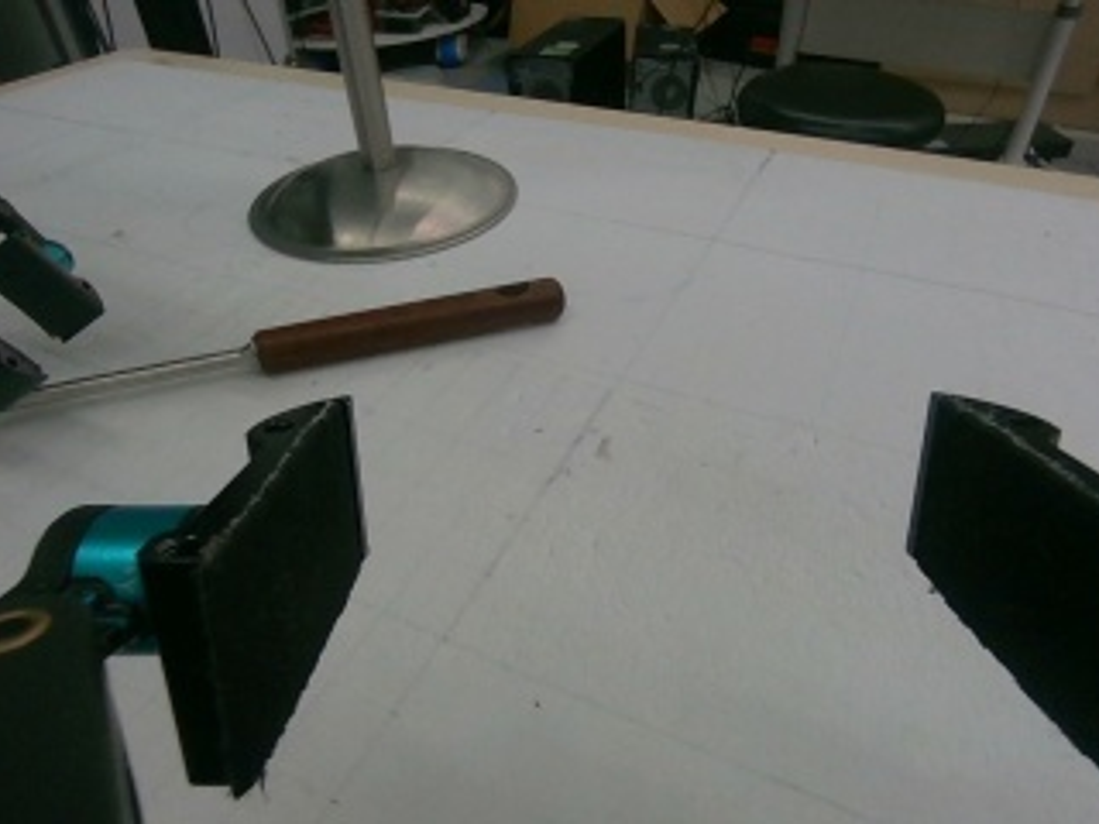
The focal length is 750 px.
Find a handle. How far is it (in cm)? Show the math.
Pixel: (400, 327)
Edge pixels: (258, 353), (562, 297)
Apparent size = sqrt((562 - 258)^2 + (353 - 297)^2) = 309 px
Actual size ≈ 12.3 cm
Distance = focal length * actual size / apparent size = 750 * 12.3 / 309 = 29.9 cm
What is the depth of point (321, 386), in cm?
29.1
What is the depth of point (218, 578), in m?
0.07
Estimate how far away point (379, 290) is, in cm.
34.7
